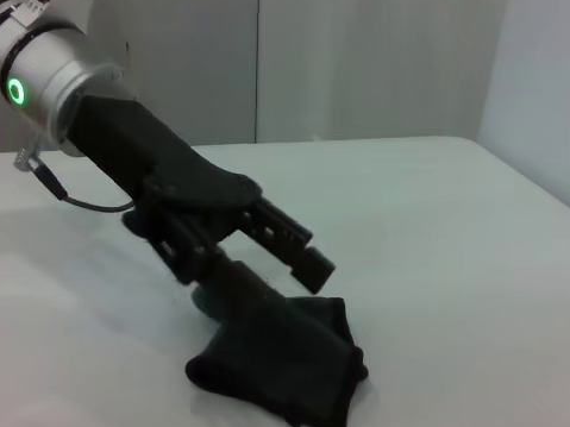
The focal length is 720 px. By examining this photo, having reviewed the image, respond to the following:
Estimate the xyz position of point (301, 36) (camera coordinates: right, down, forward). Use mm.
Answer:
(38, -406, 1659)

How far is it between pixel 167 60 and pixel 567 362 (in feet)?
5.07

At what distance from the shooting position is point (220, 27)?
6.072ft

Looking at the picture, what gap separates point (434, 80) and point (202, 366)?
2.724 feet

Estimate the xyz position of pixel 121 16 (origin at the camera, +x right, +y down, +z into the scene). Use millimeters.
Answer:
(-392, -476, 1759)

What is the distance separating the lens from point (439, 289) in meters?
0.52

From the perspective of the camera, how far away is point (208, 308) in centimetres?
45.9

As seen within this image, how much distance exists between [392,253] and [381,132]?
783 mm

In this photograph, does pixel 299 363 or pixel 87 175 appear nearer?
pixel 299 363

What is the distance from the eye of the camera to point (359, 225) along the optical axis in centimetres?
60.5

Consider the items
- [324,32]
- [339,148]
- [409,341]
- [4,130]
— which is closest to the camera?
[409,341]

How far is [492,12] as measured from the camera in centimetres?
98.9

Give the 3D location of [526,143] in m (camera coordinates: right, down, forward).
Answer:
(0.248, -0.072, 0.742)

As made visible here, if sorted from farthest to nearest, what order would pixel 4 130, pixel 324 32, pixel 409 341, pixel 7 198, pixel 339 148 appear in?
pixel 4 130
pixel 324 32
pixel 339 148
pixel 7 198
pixel 409 341

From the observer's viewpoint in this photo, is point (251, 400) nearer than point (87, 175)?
Yes

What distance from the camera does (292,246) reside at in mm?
418

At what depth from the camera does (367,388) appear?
0.42m

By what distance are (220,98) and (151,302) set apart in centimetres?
150.5

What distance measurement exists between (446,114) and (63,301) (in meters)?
0.78

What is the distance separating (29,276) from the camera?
503 mm

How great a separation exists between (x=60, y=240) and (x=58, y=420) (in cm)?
20.1

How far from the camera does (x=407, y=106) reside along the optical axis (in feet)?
4.01

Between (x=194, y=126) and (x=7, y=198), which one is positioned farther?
(x=194, y=126)
